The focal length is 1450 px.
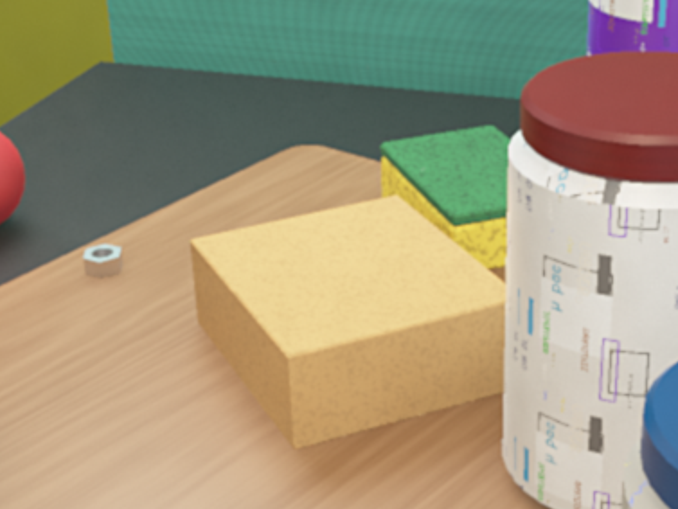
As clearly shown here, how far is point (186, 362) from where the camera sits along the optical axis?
584 mm

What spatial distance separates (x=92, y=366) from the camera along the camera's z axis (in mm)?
584

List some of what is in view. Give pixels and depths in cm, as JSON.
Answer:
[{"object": "box", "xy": [351, 317], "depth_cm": 52.9}]

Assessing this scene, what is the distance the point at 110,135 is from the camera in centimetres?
82.0

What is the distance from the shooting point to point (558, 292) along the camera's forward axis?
442 mm

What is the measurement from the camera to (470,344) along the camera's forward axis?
53.7 cm

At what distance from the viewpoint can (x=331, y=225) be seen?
0.601 metres
